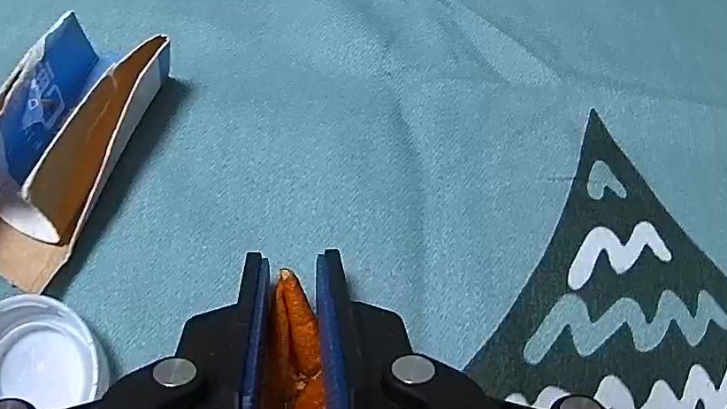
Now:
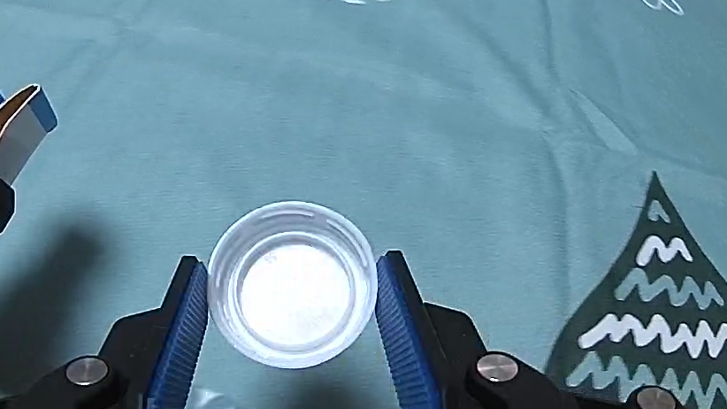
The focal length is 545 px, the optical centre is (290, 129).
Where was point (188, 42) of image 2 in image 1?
out of view
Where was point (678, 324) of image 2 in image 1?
[650, 385]
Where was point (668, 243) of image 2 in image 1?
[626, 236]
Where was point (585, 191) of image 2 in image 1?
[462, 167]
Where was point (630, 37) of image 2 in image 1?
out of view
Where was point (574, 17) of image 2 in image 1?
out of view
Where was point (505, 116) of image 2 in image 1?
[318, 59]
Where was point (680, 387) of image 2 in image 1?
out of view
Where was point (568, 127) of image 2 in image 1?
[431, 60]
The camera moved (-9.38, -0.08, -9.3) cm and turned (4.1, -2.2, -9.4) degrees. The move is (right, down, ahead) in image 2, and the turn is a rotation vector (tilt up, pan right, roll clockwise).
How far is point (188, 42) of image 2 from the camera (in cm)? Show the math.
Match in image 1: out of view, so can't triangulate
Depth ≈ 29.9 cm
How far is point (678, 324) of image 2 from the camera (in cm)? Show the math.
Match in image 1: (650, 385)
Lens distortion: too large to triangulate
Depth ≈ 19.2 cm
